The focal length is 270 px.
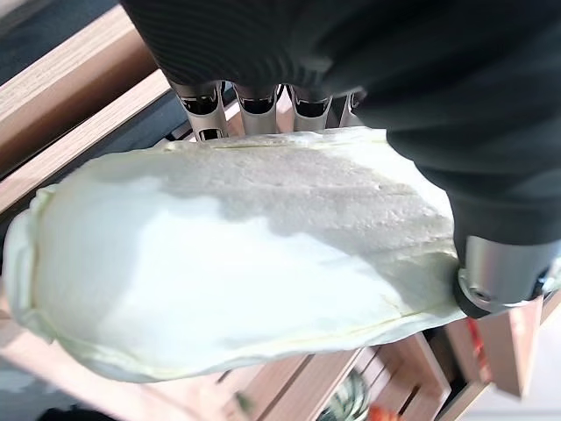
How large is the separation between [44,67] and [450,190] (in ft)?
0.881

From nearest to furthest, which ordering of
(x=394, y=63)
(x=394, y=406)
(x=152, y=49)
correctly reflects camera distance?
(x=394, y=63)
(x=152, y=49)
(x=394, y=406)

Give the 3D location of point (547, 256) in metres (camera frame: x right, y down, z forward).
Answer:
(0.068, 0.008, 0.072)

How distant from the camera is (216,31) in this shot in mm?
61

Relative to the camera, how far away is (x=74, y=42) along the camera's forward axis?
19.6cm

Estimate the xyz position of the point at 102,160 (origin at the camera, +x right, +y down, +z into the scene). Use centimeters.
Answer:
(-8.1, -3.0, 12.2)

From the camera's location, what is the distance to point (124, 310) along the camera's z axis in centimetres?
9.1

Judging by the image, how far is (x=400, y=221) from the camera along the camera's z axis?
0.113m

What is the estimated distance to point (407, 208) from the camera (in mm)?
116

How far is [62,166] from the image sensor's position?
0.809 ft

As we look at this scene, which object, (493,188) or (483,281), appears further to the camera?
(483,281)

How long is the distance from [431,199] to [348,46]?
84 millimetres

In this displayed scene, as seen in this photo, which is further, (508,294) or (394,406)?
(394,406)

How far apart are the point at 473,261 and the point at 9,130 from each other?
312mm

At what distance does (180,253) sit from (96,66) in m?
0.209

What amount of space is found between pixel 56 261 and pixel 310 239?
0.094m

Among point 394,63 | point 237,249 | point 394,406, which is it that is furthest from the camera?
point 394,406

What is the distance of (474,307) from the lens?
0.098m

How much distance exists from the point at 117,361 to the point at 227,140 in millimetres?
96

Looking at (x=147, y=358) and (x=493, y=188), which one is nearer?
(x=493, y=188)

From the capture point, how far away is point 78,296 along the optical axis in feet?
0.304

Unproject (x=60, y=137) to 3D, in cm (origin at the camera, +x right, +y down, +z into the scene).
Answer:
(-19.8, -7.9, 24.1)

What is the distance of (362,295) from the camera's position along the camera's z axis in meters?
0.103
